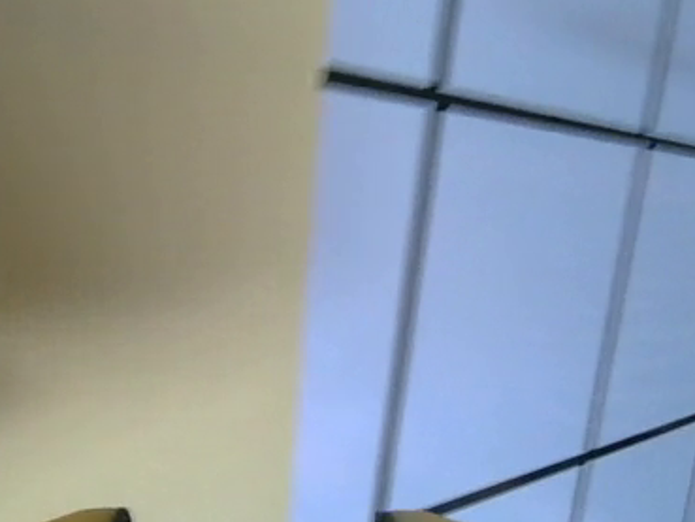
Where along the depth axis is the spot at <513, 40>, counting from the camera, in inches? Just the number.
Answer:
7.1
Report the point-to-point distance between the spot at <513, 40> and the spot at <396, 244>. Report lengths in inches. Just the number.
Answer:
2.3
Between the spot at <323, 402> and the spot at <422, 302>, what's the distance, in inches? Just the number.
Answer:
1.4
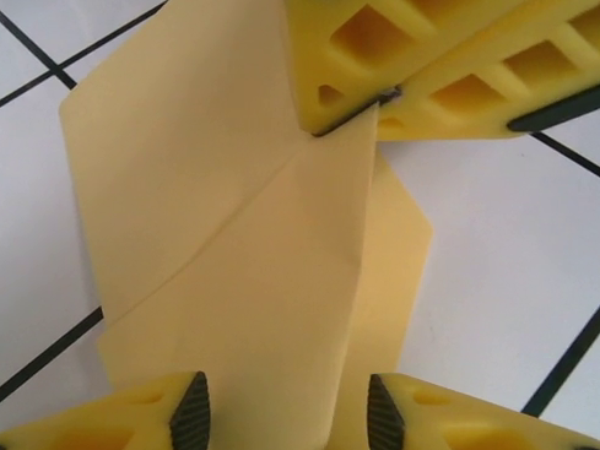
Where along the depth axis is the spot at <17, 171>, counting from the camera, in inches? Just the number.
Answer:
6.5
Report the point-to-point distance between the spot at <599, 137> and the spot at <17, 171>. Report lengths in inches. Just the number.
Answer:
7.9
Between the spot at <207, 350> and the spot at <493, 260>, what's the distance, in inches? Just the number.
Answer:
3.4
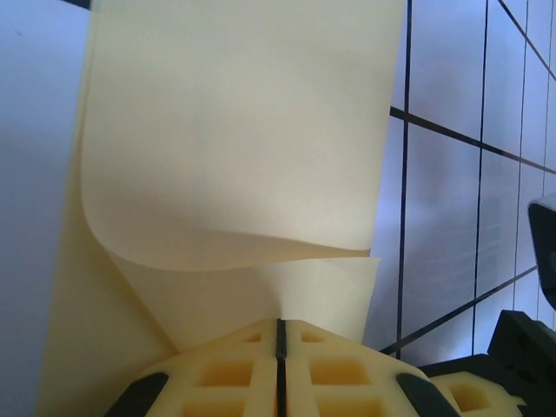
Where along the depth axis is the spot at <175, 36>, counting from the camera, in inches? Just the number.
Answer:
3.0
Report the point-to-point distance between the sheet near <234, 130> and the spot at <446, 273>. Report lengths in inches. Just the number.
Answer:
6.0
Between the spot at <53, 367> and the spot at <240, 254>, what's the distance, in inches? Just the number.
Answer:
1.8
